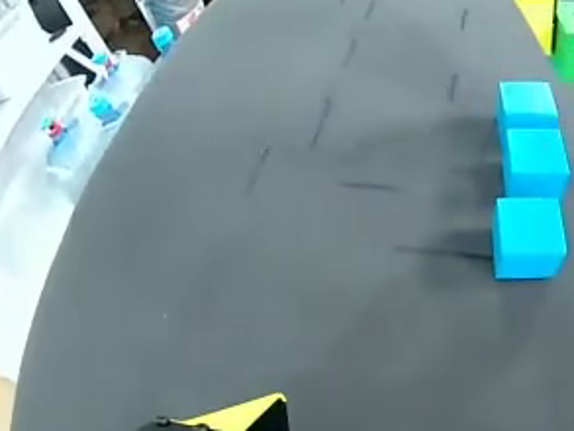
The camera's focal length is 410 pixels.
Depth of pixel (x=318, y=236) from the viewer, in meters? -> I'd estimate 0.230 meters.
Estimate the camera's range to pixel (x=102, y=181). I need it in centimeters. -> Approximately 33.8 centimeters.
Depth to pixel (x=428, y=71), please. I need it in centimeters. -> Pixel (x=428, y=71) sits about 26.9 centimeters away.
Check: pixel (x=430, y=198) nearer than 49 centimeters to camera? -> Yes
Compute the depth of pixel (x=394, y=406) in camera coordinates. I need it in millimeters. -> It's 170 millimeters away.
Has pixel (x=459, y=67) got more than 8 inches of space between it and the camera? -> Yes
